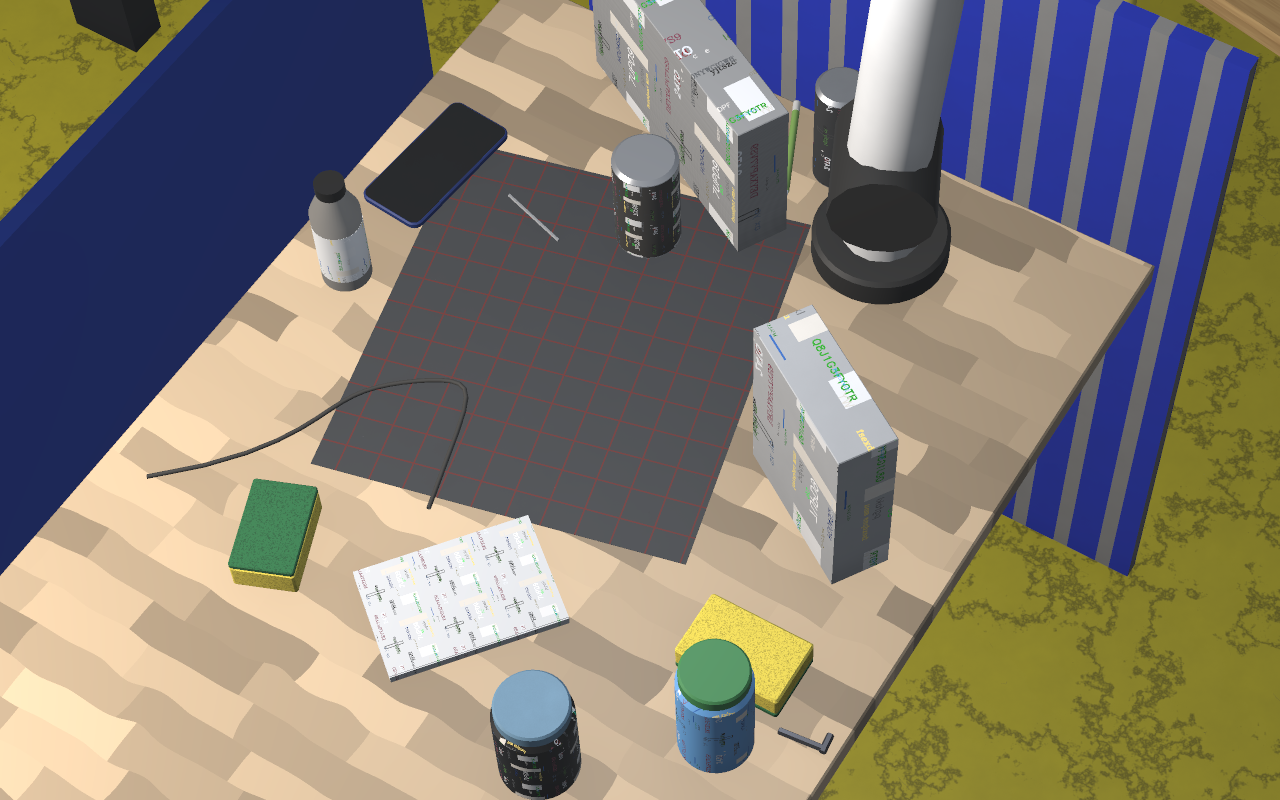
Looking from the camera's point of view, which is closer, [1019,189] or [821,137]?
[821,137]

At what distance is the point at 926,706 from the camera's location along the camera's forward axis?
10.629ft

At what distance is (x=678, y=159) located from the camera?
2.541m

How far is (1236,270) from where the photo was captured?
11.788 ft

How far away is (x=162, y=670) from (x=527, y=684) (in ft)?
1.211

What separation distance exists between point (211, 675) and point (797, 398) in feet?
1.931

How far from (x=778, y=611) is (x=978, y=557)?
3.301 feet

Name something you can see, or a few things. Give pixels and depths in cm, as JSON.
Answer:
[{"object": "book", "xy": [460, 598], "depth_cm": 240.3}, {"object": "jar", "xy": [535, 735], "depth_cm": 220.5}]

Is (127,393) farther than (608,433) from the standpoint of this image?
Yes

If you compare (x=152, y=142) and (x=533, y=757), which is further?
(x=152, y=142)

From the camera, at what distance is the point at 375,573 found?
7.942 feet

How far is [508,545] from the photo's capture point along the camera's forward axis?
2.433 meters

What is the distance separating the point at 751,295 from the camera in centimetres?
259.5

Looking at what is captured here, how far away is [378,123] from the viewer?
3.044 meters

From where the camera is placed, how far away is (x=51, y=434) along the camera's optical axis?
8.908 ft

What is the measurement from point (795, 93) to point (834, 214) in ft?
1.652

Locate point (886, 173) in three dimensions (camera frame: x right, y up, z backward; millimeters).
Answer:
(229, 211, -2450)

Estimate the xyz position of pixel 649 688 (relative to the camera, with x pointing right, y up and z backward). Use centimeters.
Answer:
(0.9, -25.8, -235.7)
